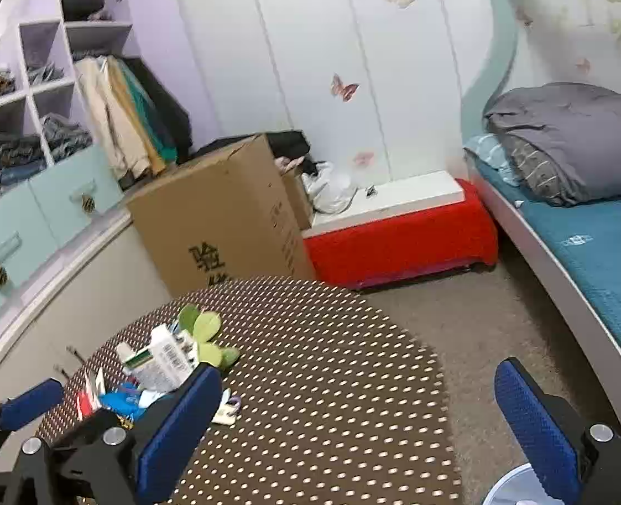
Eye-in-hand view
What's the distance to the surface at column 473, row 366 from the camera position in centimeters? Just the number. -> 100.5
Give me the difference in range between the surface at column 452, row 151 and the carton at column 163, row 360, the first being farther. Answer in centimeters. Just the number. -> 116.7
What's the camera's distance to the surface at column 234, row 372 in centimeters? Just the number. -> 34.6
